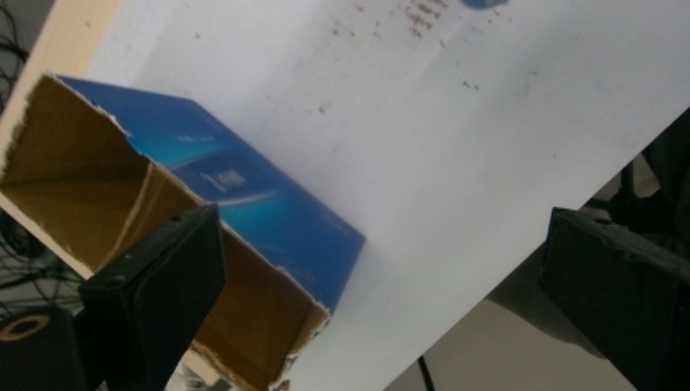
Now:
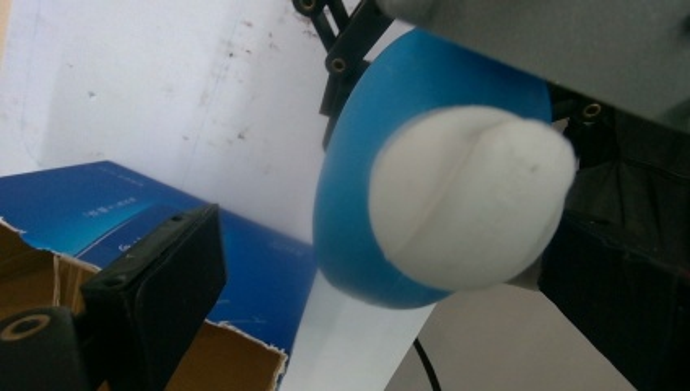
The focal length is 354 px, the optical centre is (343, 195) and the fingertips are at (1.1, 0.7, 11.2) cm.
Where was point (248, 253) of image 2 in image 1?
[303, 215]
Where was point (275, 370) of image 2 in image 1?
[314, 327]
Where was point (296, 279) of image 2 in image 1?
[342, 253]
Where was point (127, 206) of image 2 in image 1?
[208, 142]
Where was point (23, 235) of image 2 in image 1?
[129, 138]
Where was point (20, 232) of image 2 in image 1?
[127, 134]
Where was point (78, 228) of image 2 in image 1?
[170, 148]
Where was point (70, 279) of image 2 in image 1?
[153, 187]
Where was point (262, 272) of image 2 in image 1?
[314, 237]
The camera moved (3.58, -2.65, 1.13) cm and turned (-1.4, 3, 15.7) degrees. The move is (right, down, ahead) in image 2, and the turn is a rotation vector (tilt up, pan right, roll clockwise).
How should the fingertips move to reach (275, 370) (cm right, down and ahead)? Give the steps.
In image 1: (314, 327)
Lens distortion: small
Without the rotation = (314, 327) rotated by (1.4, -3, -15.7) degrees = (331, 323)
Disparity in x = 331 - 275 = 56 px
Pixels from centre = 331 - 343 = -12 px
Depth = (focal length · move right - pixels from centre · move ahead) / disparity = (354 · 3.58 - (-12) · 1.13) / 56 = (1267.32 - (-13.56)) / 56 = 1280.88 / 56 = 22.9 cm
Right of the camera = (x - centre x) · depth / focal length = (275 - 343) · 22.9 / 354 = -4.4 cm
Down from the camera = (y - centre y) · depth / focal length = (370 - 195) · 22.9 / 354 = 11.3 cm
From the fingertips = (right, down, depth) - fingertips = (-4.4, 11.3, 22.9) - (1.1, 0.7, 11.2) = (-5.5, 10.6, 11.7) cm
Between the fingers? no
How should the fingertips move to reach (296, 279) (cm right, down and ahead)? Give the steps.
In image 1: (342, 253)
Lens distortion: small
Without the rotation = (342, 253) rotated by (1.4, -3, -15.7) degrees = (338, 245)
Disparity in x = 338 - 296 = 42 px
Pixels from centre = 338 - 343 = -5 px
Depth = (focal length · move right - pixels from centre · move ahead) / disparity = (354 · 3.58 - (-5) · 1.13) / 42 = (1267.32 - (-5.65)) / 42 = 1272.97 / 42 = 30.3 cm
Right of the camera = (x - centre x) · depth / focal length = (296 - 343) · 30.3 / 354 = -4.0 cm
Down from the camera = (y - centre y) · depth / focal length = (279 - 195) · 30.3 / 354 = 7.2 cm
From the fingertips = (right, down, depth) - fingertips = (-4.0, 7.2, 30.3) - (1.1, 0.7, 11.2) = (-5.1, 6.5, 19.1) cm
Between the fingers? no
